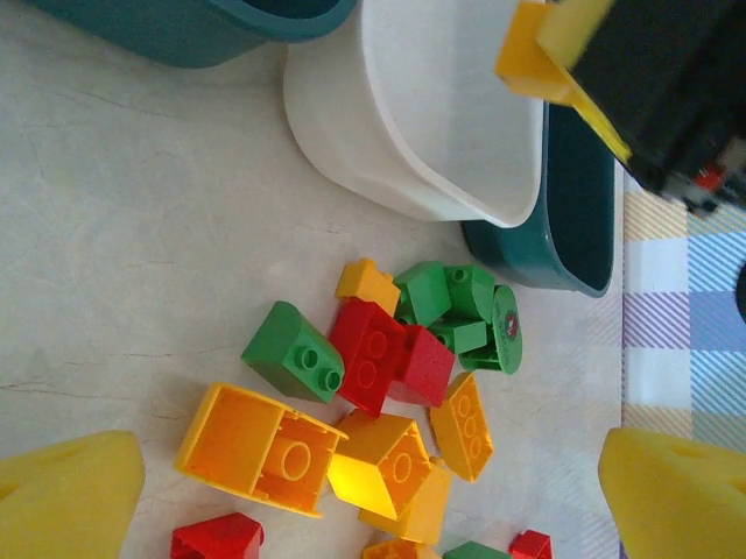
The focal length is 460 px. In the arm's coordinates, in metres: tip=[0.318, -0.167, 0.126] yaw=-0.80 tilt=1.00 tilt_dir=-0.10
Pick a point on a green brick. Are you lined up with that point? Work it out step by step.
Green brick: at (291, 349)
Spot straight below the gripper: (136, 404)
Gap right in the picture ≈ 0.046 m
Gap up in the picture ≈ 0.018 m
Picture right, in the arm's axes = (cos(yaw), sin(yaw)) = (cos(-0.80), sin(-0.80)) = (0.697, -0.717)
Picture up, in the arm's axes = (-sin(yaw), cos(yaw)) = (0.717, 0.697)
Move = gap right × picture right + gap up × picture up = 0.046 × (0.697, -0.717) + 0.018 × (0.717, 0.697) = (0.045, -0.020) m
New position = tip + move = (0.318, -0.167) + (0.045, -0.020) = (0.363, -0.187) m
Distance to move = √(0.045² + (-0.020)²) = 0.049 m
Lined up (within 0.02 m)? 0.049 ≥ 0.02, so no
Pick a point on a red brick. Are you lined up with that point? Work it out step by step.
Red brick: at (379, 355)
Spot straight below the gripper: (136, 404)
Gap right in the picture ≈ 0.105 m
Gap up in the picture ≈ 0.014 m
Picture right, in the arm's axes = (cos(yaw), sin(yaw)) = (cos(-0.80), sin(-0.80)) = (0.697, -0.717)
Picture up, in the arm's axes = (-sin(yaw), cos(yaw)) = (0.717, 0.697)
Move = gap right × picture right + gap up × picture up = 0.105 × (0.697, -0.717) + 0.014 × (0.717, 0.697) = (0.083, -0.066) m
New position = tip + move = (0.318, -0.167) + (0.083, -0.066) = (0.401, -0.233) m
Distance to move = √(0.083² + (-0.066)²) = 0.106 m
Lined up (within 0.02 m)? 0.106 ≥ 0.02, so no
